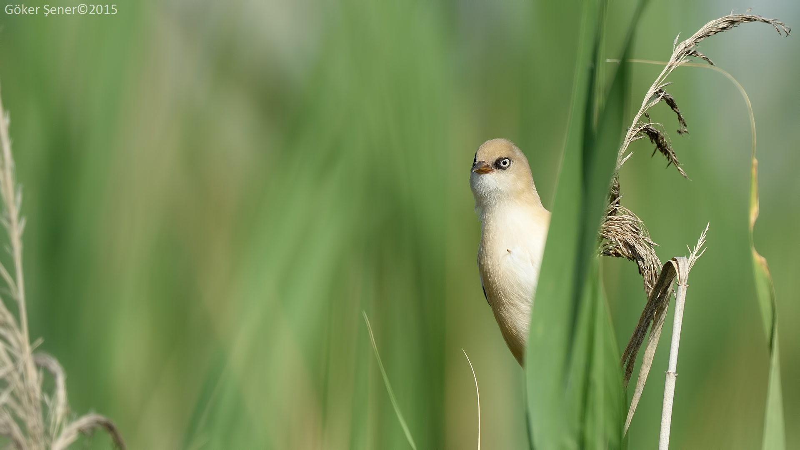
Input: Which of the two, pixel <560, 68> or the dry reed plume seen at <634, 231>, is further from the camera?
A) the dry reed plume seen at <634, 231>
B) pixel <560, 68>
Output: B)
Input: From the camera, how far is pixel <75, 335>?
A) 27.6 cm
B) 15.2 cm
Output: A)
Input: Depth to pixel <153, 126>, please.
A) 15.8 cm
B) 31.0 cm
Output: B)
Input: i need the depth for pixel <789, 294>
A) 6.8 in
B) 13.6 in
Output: B)
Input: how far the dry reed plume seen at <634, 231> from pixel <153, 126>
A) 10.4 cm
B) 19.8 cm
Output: B)
